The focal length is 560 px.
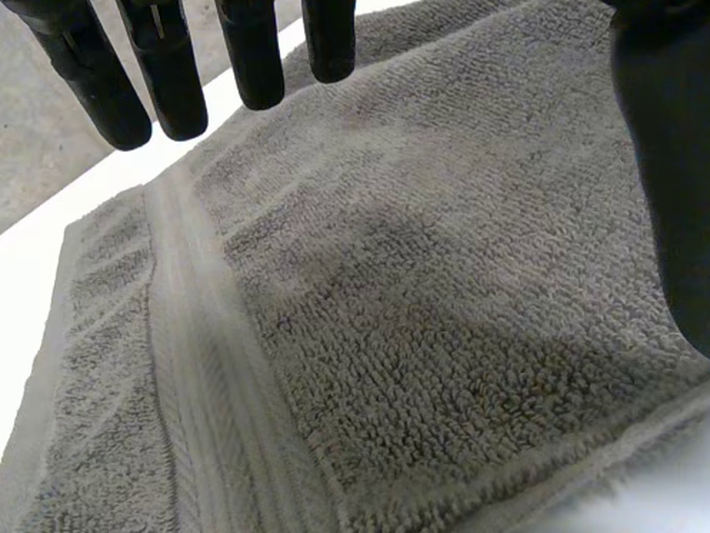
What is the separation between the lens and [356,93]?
1.001 ft

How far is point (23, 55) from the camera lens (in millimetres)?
599

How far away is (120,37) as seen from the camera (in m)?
0.659

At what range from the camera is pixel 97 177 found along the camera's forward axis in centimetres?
61.7

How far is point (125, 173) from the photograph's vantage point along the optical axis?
59.0cm

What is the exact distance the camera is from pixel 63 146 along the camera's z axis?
2.093 ft

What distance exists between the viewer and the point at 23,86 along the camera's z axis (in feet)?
1.979
